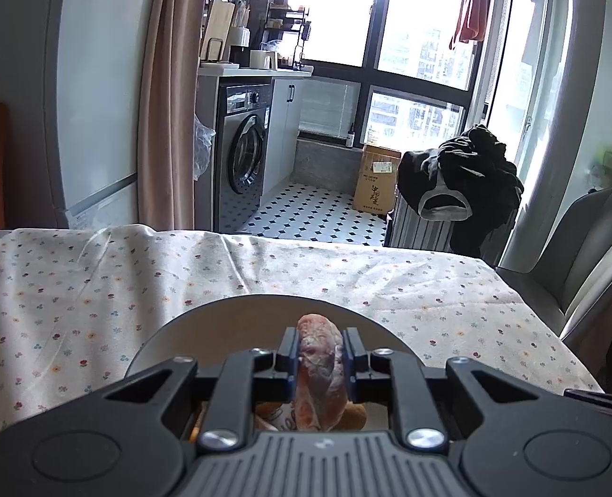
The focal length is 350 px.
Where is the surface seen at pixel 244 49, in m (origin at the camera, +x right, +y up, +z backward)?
(-0.345, 1.074, -1.668)

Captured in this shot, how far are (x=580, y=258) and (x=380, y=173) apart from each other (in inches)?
61.10

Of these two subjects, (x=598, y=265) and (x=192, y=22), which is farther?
(x=192, y=22)

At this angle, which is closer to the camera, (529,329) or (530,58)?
(529,329)

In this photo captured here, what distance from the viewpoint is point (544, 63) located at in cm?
105.4

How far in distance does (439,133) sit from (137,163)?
2.187 m

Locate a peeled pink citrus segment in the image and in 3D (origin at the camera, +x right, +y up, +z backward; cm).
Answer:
(320,362), at (0.5, -4.1, -12.2)

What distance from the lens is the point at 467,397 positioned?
7.3 centimetres

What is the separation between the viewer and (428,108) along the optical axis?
7.809 feet

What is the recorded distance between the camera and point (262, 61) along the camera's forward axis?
1.706 meters

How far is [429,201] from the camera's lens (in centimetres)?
110.7

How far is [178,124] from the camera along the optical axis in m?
1.077

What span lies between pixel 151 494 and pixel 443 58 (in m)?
2.722

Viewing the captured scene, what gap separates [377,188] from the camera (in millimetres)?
2318

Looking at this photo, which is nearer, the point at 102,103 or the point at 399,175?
the point at 102,103

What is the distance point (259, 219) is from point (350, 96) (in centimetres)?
123.1

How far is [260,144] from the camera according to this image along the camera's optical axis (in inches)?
75.53

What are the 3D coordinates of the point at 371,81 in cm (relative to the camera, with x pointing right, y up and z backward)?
(47.4, 124.5, -238.4)
